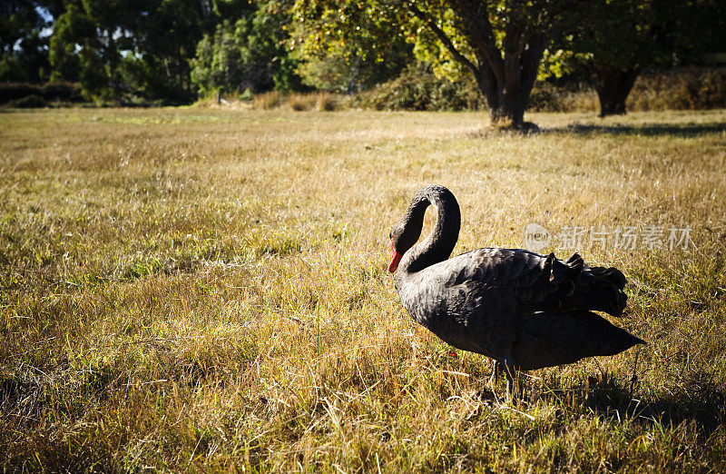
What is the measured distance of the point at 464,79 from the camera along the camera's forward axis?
30297 millimetres

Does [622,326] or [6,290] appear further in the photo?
[6,290]

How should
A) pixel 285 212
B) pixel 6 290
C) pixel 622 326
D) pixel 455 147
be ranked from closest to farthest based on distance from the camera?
pixel 622 326 → pixel 6 290 → pixel 285 212 → pixel 455 147

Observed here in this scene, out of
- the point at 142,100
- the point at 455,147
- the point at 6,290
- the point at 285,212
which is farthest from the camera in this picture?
the point at 142,100

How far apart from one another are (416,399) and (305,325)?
3.39ft

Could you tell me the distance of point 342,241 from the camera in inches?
180

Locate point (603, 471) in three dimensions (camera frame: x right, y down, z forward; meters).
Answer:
(1.05, 1.03, 1.79)

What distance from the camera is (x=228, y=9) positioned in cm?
5125

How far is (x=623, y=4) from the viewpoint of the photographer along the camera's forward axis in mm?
13039

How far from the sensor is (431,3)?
11.7 meters

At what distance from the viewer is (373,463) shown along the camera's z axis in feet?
6.02

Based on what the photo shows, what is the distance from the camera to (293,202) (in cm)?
627

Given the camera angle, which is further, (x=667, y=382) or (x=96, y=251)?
(x=96, y=251)

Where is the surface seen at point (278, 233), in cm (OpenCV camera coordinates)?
(-99, -4, 476)

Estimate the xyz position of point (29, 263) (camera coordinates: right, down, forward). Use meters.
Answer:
(-3.29, 0.26, 4.04)

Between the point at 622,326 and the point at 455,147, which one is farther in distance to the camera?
the point at 455,147

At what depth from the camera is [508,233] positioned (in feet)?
14.7

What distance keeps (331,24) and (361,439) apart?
12.0m

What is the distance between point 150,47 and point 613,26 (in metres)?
55.1

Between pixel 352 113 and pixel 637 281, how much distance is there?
1010 inches

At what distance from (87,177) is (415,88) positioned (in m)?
28.4

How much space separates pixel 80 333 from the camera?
2.83m

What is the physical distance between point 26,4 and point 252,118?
2421 inches
